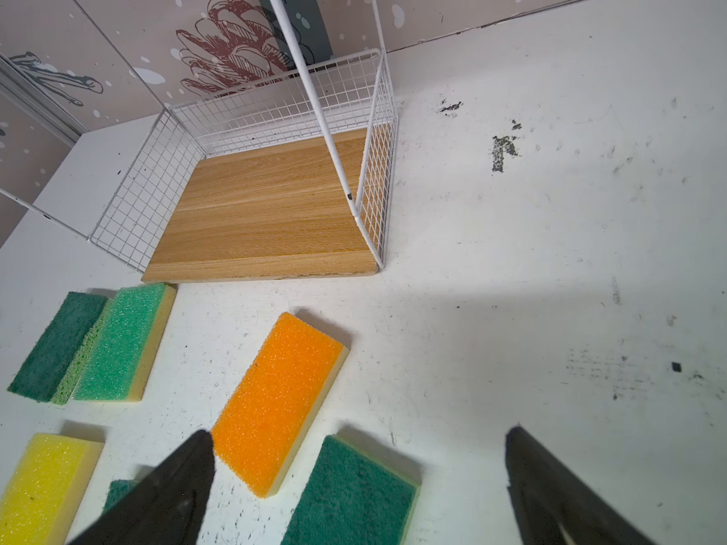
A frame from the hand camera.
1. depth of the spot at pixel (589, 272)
Approximately 24.0 centimeters.
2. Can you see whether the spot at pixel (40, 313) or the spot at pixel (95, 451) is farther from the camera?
The farther one is the spot at pixel (40, 313).
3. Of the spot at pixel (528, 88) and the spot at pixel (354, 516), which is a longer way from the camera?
The spot at pixel (528, 88).
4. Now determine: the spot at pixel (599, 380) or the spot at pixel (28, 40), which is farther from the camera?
Farther: the spot at pixel (28, 40)
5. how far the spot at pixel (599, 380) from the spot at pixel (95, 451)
Around 42.9 centimeters, point to point.
